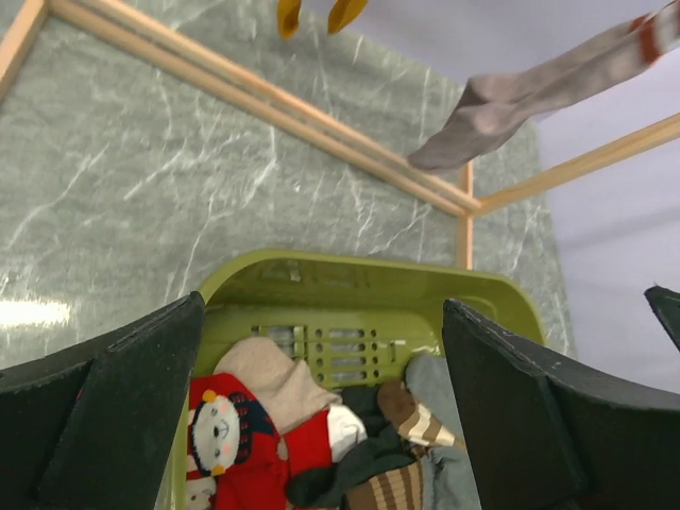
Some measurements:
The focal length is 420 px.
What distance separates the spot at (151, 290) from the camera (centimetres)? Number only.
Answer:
39.6
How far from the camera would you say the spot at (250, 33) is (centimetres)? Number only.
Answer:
53.6
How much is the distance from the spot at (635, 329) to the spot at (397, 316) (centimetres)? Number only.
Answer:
51.1
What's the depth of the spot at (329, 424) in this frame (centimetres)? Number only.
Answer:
39.9
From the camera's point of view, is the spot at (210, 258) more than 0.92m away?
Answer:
No.
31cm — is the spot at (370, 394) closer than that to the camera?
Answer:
No.
